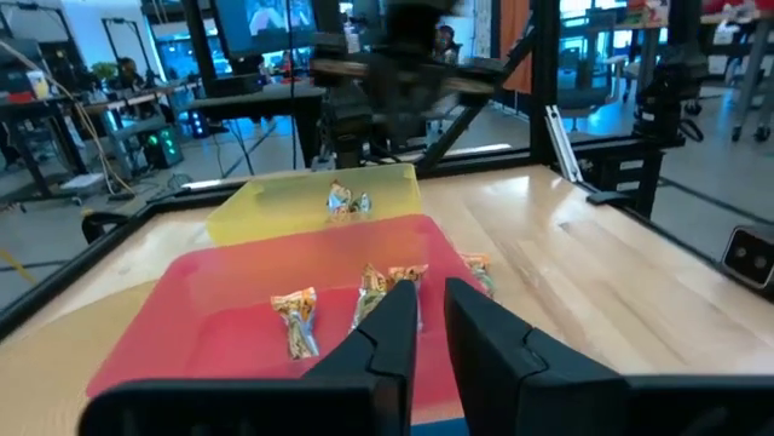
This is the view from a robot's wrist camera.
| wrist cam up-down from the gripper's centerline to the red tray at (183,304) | 5.6 in down |
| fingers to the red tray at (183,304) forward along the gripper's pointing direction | 8.6 in |
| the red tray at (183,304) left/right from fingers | 8.1 in left |
